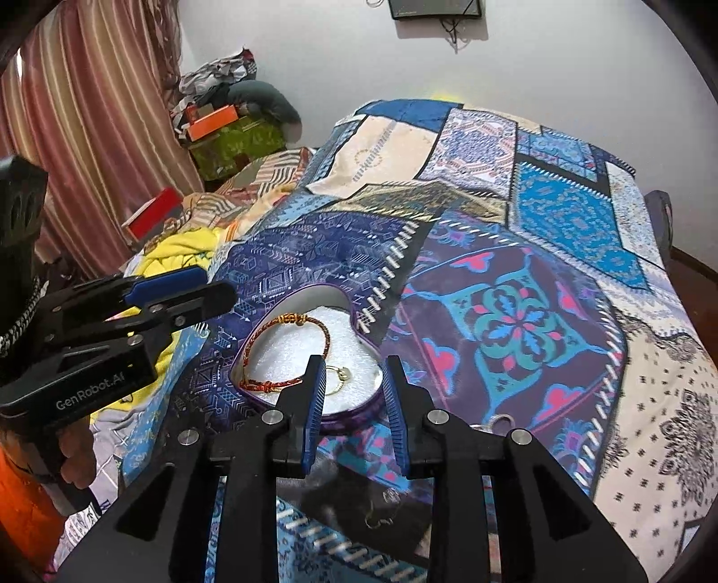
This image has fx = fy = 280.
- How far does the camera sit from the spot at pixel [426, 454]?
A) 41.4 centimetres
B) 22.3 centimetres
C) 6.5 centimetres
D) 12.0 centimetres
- C) 6.5 centimetres
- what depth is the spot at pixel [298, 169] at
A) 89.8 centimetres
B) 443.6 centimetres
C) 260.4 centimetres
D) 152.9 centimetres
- A) 89.8 centimetres
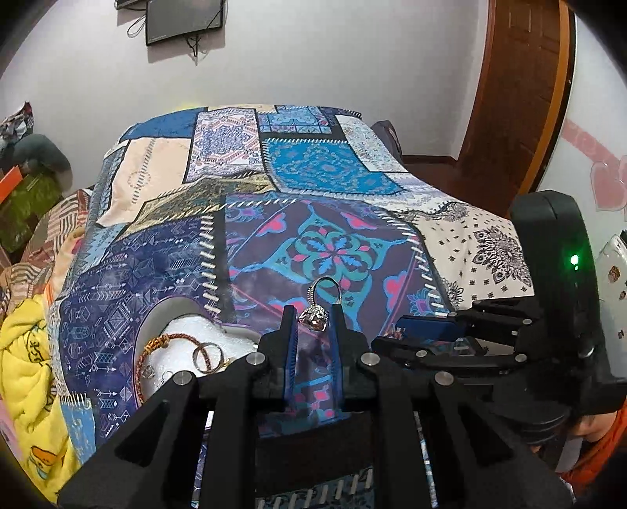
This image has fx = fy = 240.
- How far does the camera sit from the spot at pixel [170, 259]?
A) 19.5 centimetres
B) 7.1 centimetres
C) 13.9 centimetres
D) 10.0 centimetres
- A) 19.5 centimetres
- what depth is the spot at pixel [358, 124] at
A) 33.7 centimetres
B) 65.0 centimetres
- B) 65.0 centimetres
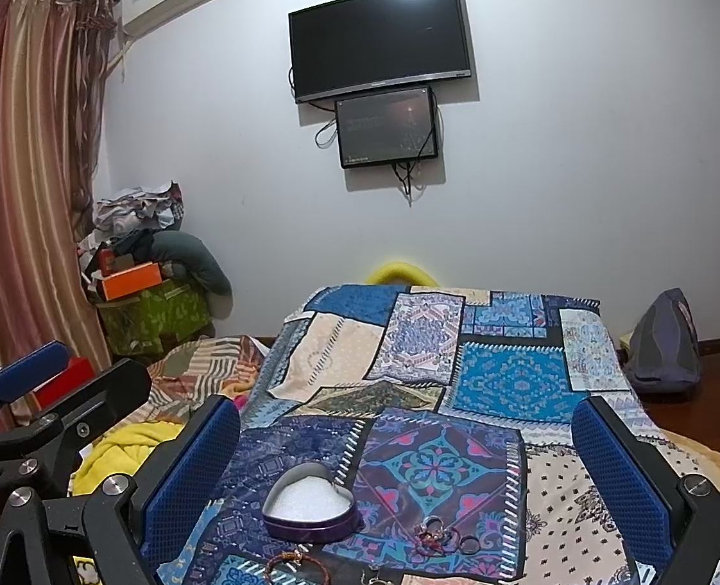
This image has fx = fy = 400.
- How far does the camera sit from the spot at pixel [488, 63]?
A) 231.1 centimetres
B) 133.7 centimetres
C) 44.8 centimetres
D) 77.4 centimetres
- B) 133.7 centimetres
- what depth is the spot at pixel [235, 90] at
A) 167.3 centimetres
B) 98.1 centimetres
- A) 167.3 centimetres
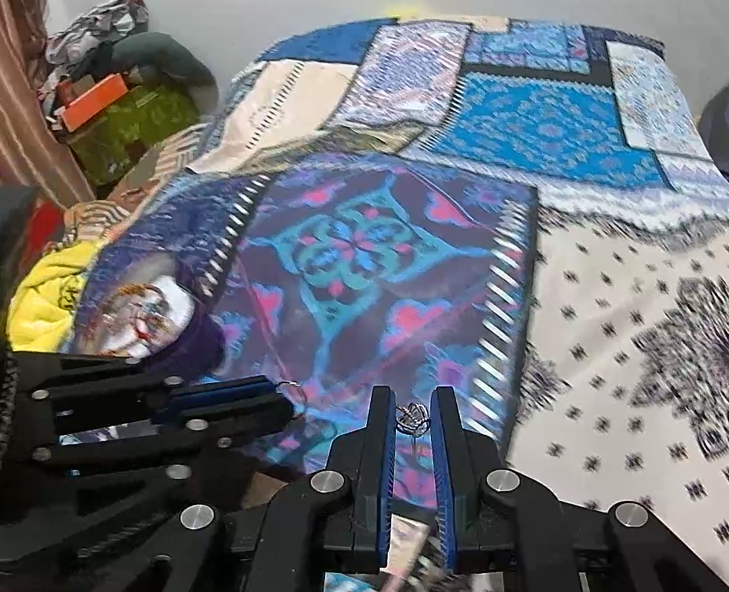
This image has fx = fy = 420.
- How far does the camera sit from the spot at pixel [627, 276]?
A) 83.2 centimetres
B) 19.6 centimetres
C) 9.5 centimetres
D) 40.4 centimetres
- B) 19.6 centimetres
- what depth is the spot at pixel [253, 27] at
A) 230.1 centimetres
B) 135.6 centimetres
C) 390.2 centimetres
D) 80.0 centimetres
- B) 135.6 centimetres
